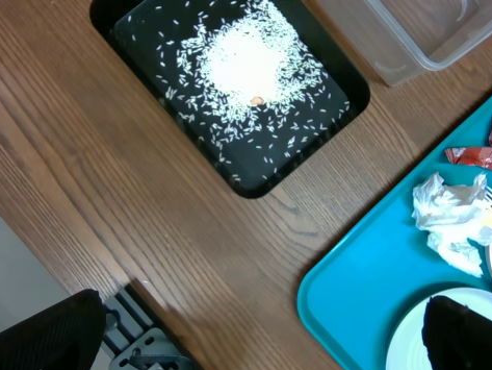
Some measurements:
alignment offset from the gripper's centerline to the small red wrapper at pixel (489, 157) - 26.2 centimeters to the right; 6.8 centimeters down
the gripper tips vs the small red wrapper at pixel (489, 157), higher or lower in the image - lower
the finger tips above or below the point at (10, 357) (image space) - above
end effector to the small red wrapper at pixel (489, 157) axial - 29.8 centimeters
